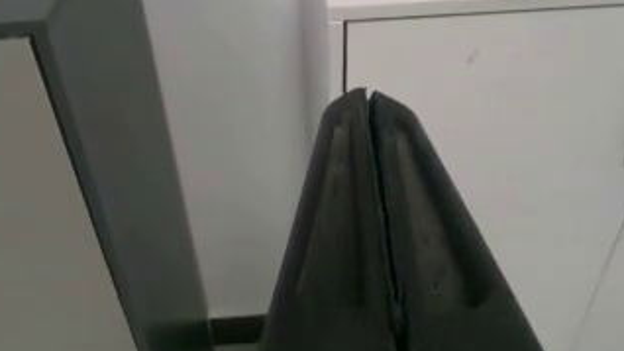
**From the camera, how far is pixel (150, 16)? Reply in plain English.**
The z-distance from the camera to pixel (150, 16) is 63.4 centimeters.

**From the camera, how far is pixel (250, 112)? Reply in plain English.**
The z-distance from the camera to pixel (250, 112) is 73.0 centimeters.

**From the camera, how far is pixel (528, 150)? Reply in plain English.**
The z-distance from the camera to pixel (528, 150) is 44.8 centimeters.

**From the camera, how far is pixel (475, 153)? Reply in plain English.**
The z-distance from the camera to pixel (475, 153) is 44.6 centimeters.

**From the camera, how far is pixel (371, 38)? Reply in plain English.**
The z-distance from the camera to pixel (371, 38) is 37.2 centimeters.

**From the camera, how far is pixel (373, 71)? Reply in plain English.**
The z-distance from the camera to pixel (373, 71) is 38.9 centimeters.

